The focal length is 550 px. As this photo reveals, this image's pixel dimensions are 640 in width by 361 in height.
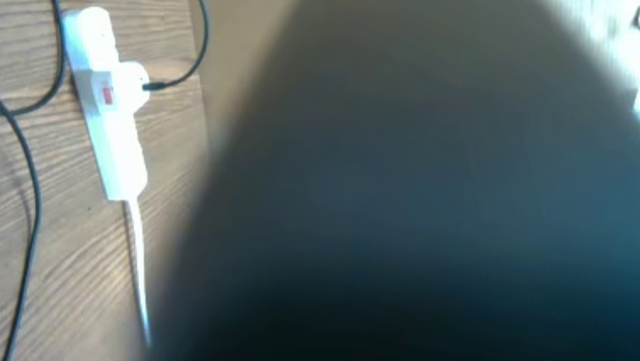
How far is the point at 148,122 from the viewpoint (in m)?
0.747

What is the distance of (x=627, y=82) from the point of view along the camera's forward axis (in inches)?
33.63

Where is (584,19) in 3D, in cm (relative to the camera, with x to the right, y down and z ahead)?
(41.2, -25.0, 83.6)

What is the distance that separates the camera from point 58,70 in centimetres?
55.8

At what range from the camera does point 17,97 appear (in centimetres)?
50.0

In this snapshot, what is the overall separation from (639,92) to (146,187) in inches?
30.09

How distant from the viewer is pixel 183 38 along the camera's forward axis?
878 mm

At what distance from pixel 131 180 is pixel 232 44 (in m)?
0.375

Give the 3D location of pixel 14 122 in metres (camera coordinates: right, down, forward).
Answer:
(-0.261, -0.049, 0.488)

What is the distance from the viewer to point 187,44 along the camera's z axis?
0.885 metres

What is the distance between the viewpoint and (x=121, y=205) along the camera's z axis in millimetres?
666

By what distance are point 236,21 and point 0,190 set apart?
54.4cm

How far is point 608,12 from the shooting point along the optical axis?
2.716 feet

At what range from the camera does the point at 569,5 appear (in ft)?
2.736

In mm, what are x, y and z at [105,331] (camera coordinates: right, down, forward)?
(-237, 168, 619)
